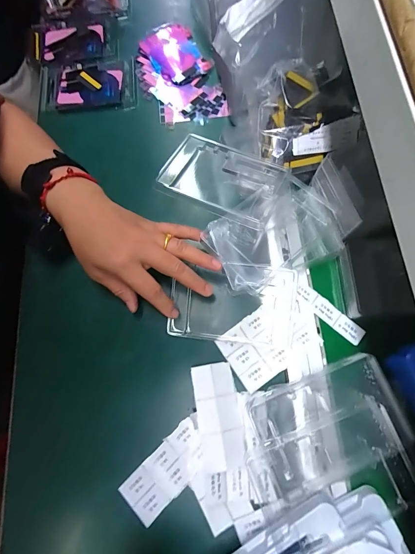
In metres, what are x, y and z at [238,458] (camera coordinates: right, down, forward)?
(0.030, 0.173, 0.296)

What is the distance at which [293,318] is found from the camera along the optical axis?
1.094 ft

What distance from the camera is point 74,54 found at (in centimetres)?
42.8

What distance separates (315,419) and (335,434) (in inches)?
0.89

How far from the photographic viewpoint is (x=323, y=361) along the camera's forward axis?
1.062ft

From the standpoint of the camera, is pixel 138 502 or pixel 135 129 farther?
pixel 135 129

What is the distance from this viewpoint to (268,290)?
1.118 ft

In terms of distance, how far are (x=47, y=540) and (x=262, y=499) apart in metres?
0.294

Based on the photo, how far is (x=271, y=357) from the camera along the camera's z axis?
32.1 centimetres

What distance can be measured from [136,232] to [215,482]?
0.253 m

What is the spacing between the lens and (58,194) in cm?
29.4

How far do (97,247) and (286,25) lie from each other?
1.056 feet

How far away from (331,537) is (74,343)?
0.409 m

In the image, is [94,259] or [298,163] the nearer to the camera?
[94,259]

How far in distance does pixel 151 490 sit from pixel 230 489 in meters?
0.077

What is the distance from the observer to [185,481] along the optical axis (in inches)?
12.02

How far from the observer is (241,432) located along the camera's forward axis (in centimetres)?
30.4

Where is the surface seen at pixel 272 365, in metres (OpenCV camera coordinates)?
(0.069, 0.092, 0.318)

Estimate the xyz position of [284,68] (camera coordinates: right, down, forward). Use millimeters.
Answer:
(80, -217, 295)

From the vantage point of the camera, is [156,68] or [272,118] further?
[156,68]

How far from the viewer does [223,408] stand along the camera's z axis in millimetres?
309
